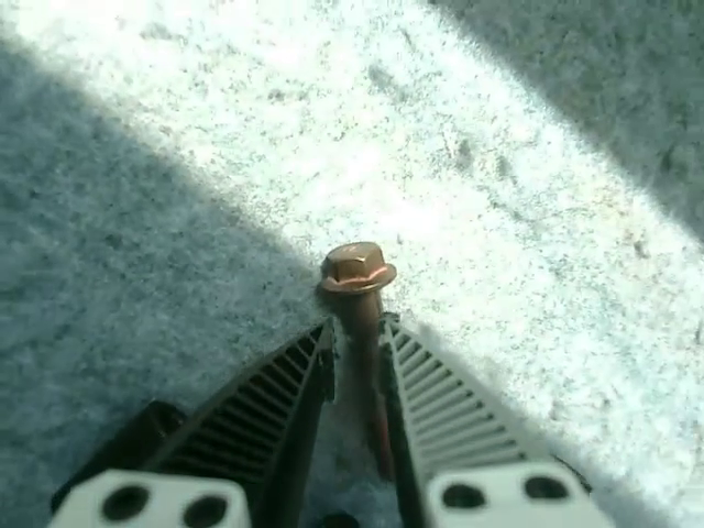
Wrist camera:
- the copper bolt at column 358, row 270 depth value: 134 mm
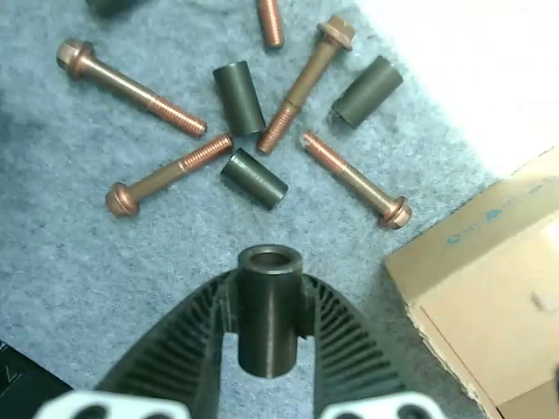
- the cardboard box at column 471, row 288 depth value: 243 mm
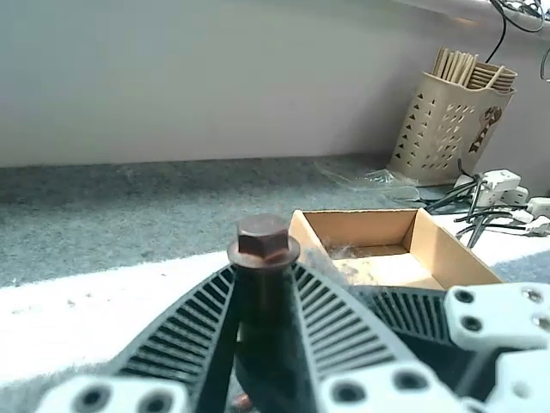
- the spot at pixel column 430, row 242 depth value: 400 mm
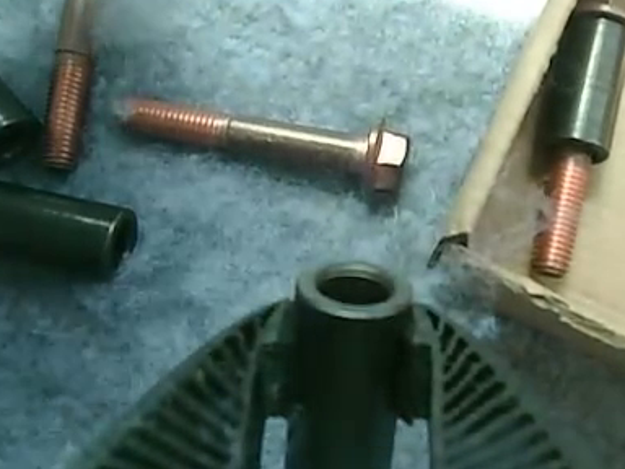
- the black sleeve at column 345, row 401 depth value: 118 mm
